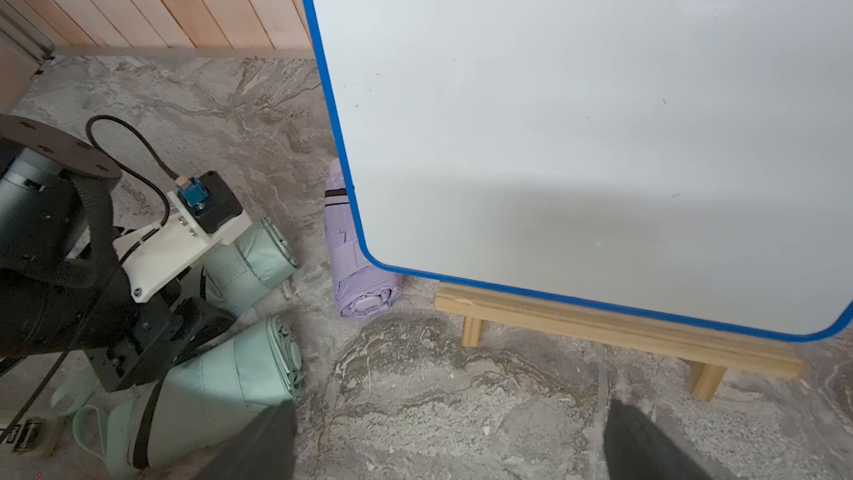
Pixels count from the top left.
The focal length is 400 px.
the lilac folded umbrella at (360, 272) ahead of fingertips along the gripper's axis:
22.1cm
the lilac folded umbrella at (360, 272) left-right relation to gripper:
left
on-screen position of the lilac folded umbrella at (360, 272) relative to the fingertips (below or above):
above
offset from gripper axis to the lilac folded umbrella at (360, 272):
8.4cm to the left, 12.1cm down
